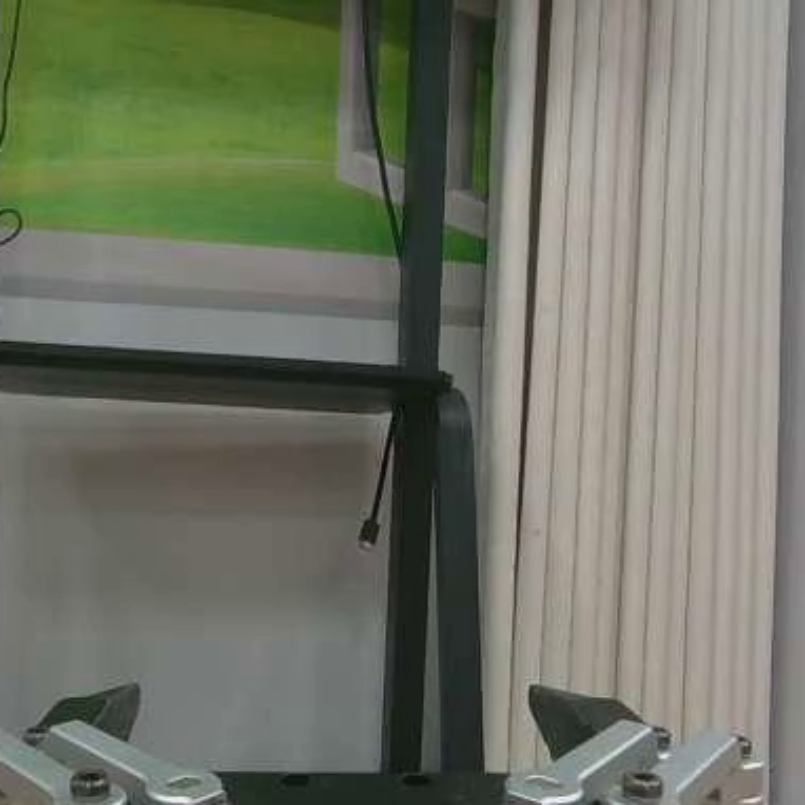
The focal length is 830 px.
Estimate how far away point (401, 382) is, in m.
0.827
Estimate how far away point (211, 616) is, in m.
1.098
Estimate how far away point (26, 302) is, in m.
1.047
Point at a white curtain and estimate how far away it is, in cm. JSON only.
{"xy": [643, 380], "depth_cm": 100.7}
